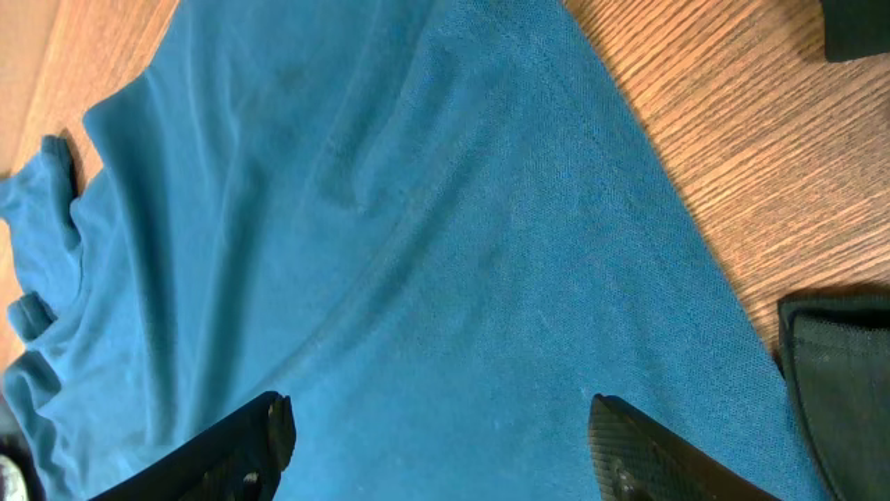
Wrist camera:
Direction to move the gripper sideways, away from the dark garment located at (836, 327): left.
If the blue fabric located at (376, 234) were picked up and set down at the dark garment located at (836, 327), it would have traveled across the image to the right.
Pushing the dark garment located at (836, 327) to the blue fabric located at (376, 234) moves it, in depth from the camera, farther
